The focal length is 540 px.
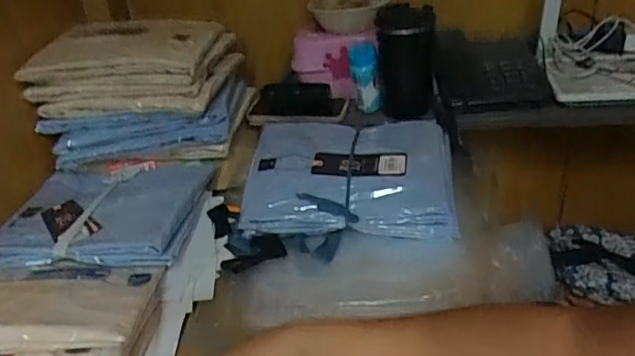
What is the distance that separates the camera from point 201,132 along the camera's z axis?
75.6 centimetres

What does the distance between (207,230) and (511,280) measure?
576mm

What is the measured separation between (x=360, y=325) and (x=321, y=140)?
1.309 ft

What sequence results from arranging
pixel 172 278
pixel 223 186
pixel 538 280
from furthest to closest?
pixel 538 280
pixel 223 186
pixel 172 278

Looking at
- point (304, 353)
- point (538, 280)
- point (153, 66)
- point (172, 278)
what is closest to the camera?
point (304, 353)

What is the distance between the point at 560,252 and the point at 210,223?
71.2 centimetres

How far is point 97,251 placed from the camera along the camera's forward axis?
1.986 ft

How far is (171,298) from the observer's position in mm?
594

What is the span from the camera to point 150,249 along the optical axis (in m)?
0.594

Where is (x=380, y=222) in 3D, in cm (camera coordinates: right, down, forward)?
(7.4, 5.3, 63.7)

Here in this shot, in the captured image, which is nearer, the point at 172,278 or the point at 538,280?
the point at 172,278

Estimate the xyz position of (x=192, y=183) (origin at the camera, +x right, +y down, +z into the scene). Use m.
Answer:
(-0.176, 0.007, 0.748)

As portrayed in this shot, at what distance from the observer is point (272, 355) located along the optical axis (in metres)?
0.350

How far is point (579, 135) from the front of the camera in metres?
0.866

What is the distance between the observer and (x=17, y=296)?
0.528m

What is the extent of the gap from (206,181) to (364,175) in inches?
9.53

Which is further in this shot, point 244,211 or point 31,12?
point 31,12

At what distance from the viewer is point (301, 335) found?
0.358 m

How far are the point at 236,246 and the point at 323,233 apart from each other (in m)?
0.112

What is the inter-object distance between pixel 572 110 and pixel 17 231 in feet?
2.561

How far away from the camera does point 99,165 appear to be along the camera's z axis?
803 mm

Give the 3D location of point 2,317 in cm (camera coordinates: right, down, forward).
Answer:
(-28.6, 12.7, 47.7)

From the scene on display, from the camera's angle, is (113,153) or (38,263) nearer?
(38,263)
